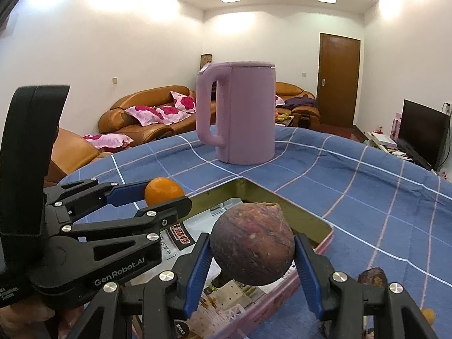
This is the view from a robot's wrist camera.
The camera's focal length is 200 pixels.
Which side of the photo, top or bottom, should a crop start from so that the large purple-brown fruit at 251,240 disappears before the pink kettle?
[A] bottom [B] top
[A] bottom
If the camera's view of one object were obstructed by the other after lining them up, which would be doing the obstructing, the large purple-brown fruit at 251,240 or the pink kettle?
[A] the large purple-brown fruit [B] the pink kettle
[A] the large purple-brown fruit
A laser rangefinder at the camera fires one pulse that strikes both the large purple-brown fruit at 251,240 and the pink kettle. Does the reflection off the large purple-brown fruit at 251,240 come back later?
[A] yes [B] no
[B] no
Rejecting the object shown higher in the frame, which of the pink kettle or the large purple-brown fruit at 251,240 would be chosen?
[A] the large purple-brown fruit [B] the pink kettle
[A] the large purple-brown fruit
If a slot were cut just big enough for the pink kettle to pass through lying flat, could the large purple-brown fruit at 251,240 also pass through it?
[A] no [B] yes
[B] yes
